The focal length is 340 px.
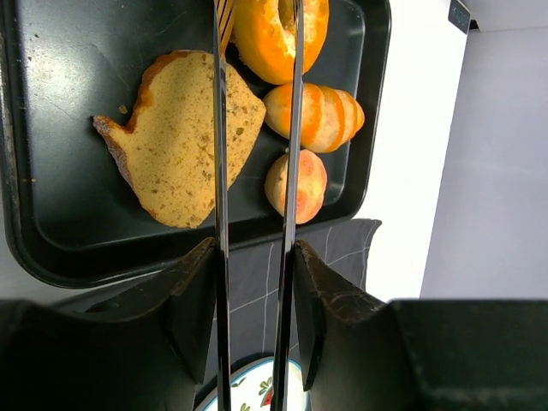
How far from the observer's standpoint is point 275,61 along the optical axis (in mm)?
237

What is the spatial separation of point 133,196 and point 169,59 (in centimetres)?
8.7

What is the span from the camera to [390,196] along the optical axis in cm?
50.5

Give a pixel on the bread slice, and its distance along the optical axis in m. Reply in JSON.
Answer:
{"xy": [184, 141], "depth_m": 0.211}

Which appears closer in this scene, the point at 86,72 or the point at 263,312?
the point at 86,72

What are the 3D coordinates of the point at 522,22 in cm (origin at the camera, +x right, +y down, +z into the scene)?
(45.6, -33.2, 59.5)

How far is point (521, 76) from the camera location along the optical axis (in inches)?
23.91

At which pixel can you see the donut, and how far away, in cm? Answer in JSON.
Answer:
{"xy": [278, 35], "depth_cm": 22.9}

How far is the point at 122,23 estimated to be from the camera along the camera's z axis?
0.19 m

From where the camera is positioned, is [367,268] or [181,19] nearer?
[181,19]

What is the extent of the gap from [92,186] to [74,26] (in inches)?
3.37

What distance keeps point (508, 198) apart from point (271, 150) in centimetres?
58.1

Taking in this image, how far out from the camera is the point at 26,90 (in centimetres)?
16.5

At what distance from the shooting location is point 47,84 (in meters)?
0.17

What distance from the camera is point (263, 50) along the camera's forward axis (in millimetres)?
228

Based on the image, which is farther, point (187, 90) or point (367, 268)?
point (367, 268)

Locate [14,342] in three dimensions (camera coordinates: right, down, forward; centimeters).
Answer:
(-2.7, 1.4, 3.5)

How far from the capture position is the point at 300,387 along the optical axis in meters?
0.41

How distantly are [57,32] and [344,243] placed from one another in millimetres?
357
